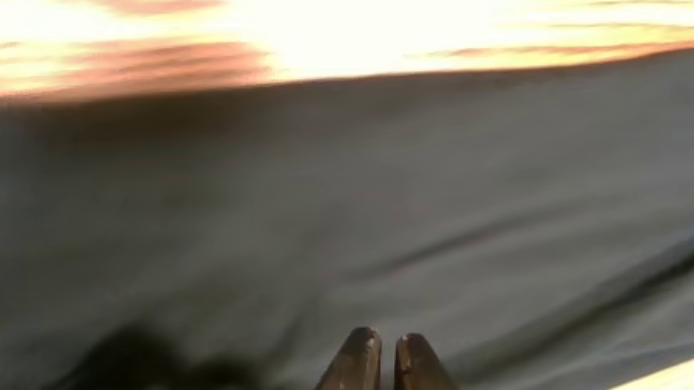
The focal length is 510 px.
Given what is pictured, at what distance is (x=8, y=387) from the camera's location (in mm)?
189

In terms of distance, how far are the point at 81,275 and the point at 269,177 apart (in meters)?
0.071

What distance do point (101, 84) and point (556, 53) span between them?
0.168 metres

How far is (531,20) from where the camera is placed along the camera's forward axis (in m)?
0.190

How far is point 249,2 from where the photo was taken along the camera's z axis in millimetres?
168

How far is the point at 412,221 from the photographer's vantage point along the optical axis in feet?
0.663

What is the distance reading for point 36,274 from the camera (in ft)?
0.586

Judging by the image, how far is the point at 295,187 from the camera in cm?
18.8

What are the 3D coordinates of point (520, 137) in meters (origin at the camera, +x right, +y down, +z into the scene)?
(0.072, -0.024, 0.202)

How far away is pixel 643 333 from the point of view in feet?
0.820

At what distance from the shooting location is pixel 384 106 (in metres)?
0.187

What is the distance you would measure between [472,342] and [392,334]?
40mm

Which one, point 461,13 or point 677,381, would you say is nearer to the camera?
point 461,13

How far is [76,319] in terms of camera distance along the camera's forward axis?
0.611 feet

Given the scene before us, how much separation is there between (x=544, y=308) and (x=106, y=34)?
0.682ft

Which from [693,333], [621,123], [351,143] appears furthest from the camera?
[693,333]

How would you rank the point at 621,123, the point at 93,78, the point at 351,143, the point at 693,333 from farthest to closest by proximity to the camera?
the point at 693,333
the point at 621,123
the point at 351,143
the point at 93,78

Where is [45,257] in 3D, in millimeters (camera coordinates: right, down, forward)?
(-100, 21, 178)

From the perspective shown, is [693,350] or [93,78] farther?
[693,350]

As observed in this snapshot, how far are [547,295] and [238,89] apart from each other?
163 mm

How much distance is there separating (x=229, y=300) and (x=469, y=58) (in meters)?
0.130

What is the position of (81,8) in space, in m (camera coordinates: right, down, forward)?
(-0.081, -0.057, 0.159)

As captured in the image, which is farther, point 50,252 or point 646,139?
point 646,139
